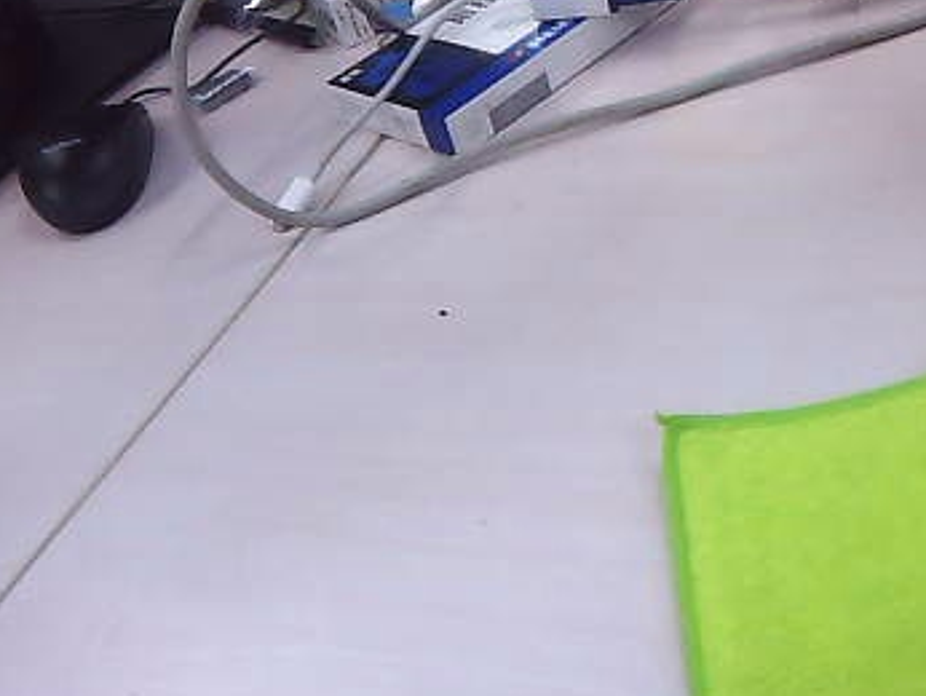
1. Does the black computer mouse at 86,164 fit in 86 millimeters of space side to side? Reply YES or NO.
YES
